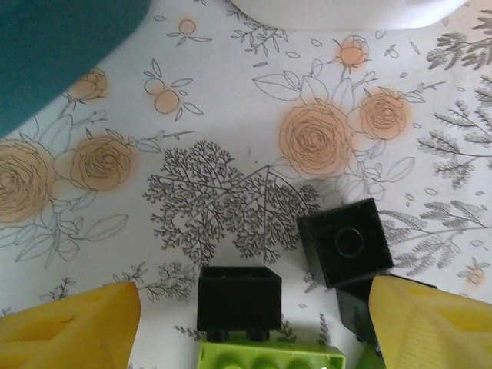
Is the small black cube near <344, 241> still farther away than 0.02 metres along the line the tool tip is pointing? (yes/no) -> yes
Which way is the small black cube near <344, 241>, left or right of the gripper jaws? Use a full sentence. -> In the photo, the small black cube near <344, 241> is found to the right of the gripper.
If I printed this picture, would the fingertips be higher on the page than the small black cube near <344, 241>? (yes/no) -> No.
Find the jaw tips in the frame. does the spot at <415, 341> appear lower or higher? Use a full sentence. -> The spot at <415, 341> is lower in the frame.
